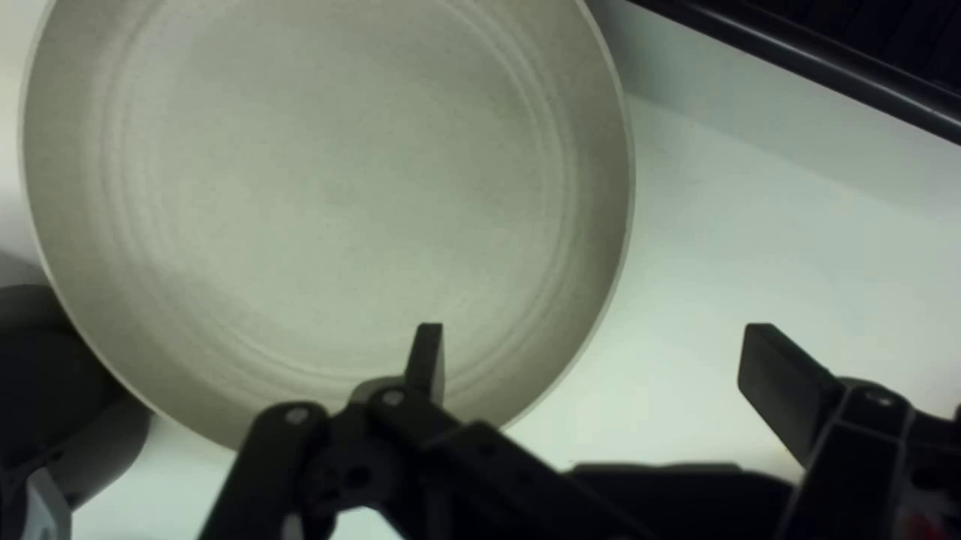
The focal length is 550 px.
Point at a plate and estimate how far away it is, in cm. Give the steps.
Pixel: (328, 173)
Endpoints: (34, 223), (628, 223)
Size in pixels = 628 - 34 = 594 px
True size: about 24.8 cm
Distance from the camera = focal length * true size / size in pixels = 550 * 24.8 / 594 = 23.0 cm
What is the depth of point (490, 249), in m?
0.250
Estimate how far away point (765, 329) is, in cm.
14.8
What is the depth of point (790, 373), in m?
0.133
